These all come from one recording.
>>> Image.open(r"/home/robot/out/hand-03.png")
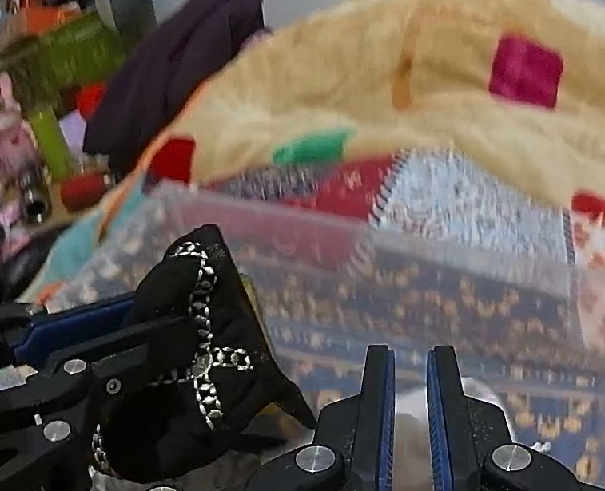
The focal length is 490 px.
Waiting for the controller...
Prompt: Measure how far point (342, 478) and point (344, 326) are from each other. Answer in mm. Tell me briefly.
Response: approx 202 mm

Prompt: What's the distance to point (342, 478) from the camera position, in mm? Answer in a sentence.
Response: That's 75 mm.

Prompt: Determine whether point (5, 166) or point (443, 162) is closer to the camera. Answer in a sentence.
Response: The closer one is point (443, 162).

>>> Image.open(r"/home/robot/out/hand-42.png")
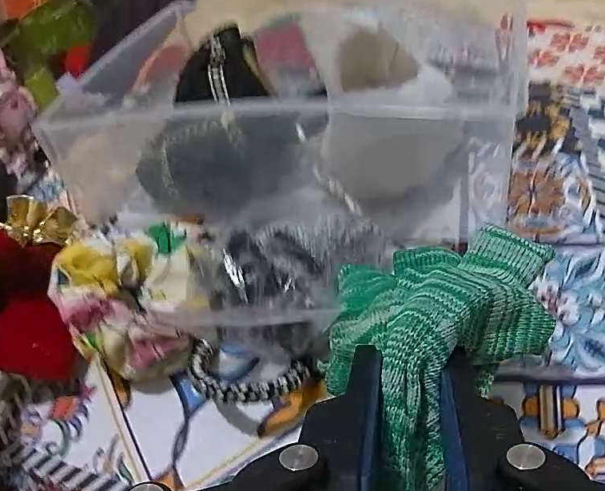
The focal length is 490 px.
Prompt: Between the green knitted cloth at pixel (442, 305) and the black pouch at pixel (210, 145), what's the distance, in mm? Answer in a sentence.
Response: I get 141 mm.

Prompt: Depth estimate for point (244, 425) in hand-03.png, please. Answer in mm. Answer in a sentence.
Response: It's about 158 mm away.

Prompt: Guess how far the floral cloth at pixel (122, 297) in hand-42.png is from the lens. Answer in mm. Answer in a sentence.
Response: The depth is 203 mm.

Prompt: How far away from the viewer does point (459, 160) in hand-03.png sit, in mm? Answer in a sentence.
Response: I'd estimate 412 mm.

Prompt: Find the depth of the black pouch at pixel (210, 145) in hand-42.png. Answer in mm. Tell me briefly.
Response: Roughly 220 mm from the viewpoint.

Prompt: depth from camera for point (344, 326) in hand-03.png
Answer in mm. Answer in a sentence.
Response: I'd estimate 276 mm.

